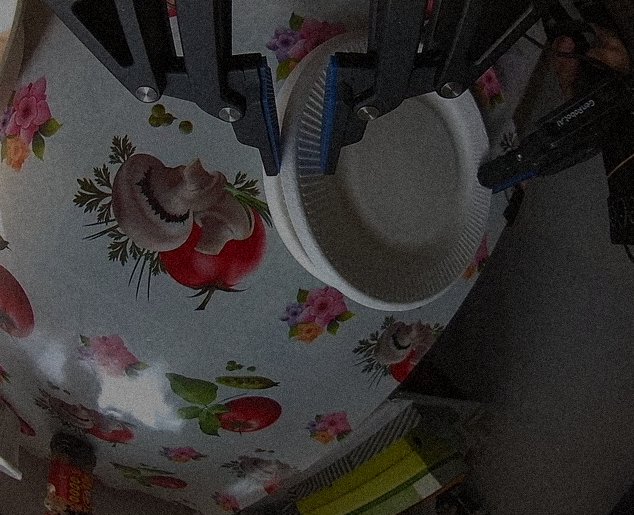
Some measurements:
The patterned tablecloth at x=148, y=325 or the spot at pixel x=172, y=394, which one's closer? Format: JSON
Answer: {"result": "patterned tablecloth at x=148, y=325"}
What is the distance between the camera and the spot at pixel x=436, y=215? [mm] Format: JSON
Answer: {"result_mm": 174}
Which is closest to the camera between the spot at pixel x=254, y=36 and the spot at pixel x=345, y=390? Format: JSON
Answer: {"result": "spot at pixel x=254, y=36"}
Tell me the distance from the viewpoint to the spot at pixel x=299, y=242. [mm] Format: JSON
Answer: {"result_mm": 137}
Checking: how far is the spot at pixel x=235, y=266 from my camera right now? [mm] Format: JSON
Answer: {"result_mm": 163}
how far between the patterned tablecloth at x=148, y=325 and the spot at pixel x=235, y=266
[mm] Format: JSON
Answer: {"result_mm": 76}
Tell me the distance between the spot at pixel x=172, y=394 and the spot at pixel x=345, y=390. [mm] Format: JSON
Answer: {"result_mm": 173}
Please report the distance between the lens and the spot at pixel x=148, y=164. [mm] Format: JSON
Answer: {"result_mm": 119}
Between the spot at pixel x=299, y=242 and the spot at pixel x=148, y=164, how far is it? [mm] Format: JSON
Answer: {"result_mm": 92}
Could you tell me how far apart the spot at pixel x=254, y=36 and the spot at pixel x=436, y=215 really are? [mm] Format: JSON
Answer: {"result_mm": 160}
